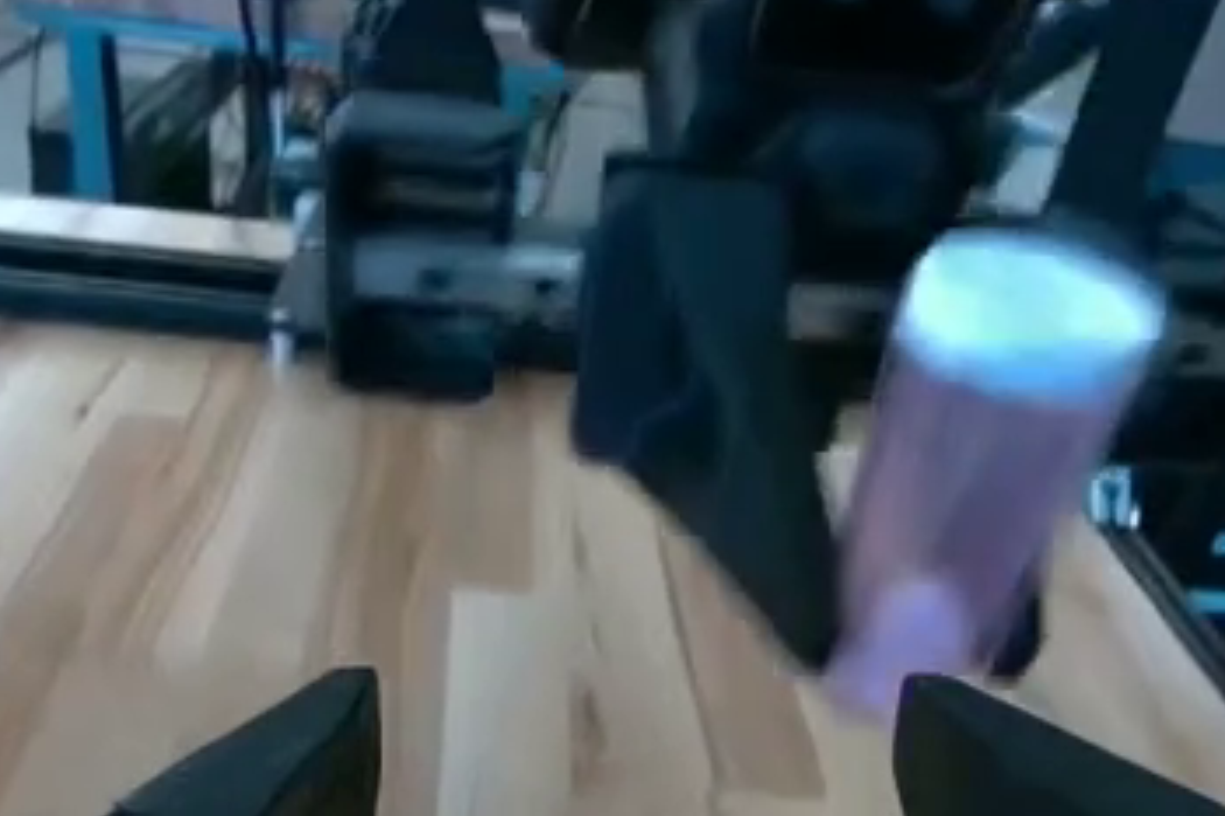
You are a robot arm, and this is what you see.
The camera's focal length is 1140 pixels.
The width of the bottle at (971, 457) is 2.3 centimeters.
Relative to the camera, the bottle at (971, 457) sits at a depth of 12.5 centimeters.
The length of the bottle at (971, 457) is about 6.5 centimeters.
